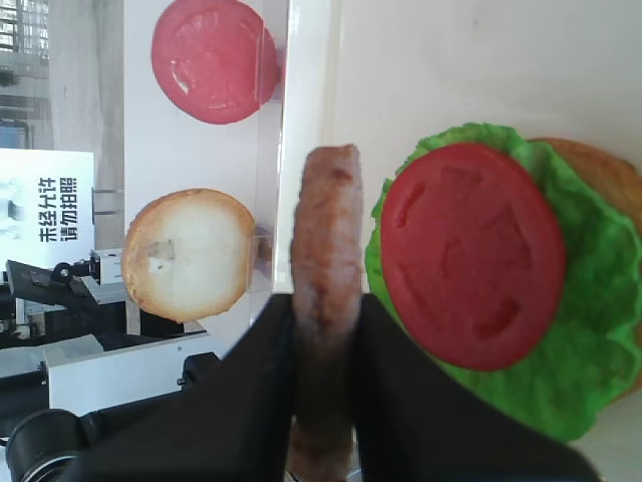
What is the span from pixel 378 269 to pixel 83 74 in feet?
12.661

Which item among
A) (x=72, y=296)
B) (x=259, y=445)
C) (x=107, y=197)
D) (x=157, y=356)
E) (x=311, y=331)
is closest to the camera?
(x=259, y=445)

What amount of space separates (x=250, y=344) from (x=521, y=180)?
11.1cm

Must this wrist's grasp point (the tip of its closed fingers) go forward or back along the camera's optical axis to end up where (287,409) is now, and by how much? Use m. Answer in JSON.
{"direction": "back", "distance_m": 0.022}

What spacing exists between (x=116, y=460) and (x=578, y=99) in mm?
177

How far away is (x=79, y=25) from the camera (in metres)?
3.451

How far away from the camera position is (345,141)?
0.924 ft

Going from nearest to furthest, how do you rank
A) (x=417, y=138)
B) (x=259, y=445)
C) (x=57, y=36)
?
(x=259, y=445) < (x=417, y=138) < (x=57, y=36)

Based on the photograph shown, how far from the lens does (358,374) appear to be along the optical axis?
3.99 inches

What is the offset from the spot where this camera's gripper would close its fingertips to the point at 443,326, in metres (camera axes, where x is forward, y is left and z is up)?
(0.069, -0.047, -0.014)

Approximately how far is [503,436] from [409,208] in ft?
0.472

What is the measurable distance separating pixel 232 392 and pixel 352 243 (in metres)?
0.043

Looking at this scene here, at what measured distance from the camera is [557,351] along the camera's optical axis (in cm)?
16.4

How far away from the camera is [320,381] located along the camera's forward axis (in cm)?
10.5

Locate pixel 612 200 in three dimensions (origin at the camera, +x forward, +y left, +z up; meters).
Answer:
(0.150, -0.088, 0.007)

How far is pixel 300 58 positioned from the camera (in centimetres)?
28.9

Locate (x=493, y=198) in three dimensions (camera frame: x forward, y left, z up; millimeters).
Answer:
(169, -58, 9)

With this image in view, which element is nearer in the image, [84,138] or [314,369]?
[314,369]

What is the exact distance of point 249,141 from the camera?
14.72 inches

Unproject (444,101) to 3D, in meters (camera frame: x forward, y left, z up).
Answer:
(0.220, -0.054, 0.055)

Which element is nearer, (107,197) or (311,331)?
(311,331)

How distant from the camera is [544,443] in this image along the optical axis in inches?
2.37

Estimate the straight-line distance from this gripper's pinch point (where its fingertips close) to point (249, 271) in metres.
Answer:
0.243

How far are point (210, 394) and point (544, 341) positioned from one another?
131 mm

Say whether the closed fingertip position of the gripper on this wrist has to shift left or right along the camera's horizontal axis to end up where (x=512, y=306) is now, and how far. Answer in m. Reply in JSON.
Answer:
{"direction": "right", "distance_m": 0.064}

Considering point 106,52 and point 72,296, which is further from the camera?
point 106,52

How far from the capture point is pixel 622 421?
168 mm
